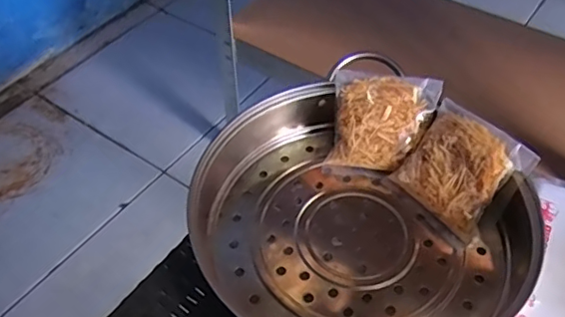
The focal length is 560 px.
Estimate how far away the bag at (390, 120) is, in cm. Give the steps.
Endpoints: (333, 81), (442, 93)
Actual size ≈ 10.1 cm
Size in the image = √((442 - 333)² + (93 - 81)²) = 110 px
Distance = focal length · actual size / size in the image = 560 · 10.1 / 110 = 51.4 cm
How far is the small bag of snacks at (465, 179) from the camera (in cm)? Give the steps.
Endpoints: (443, 99), (529, 174)
Actual size ≈ 9.7 cm
Size in the image = √((529 - 443)² + (174 - 99)²) = 114 px
Distance = focal length · actual size / size in the image = 560 · 9.7 / 114 = 47.6 cm
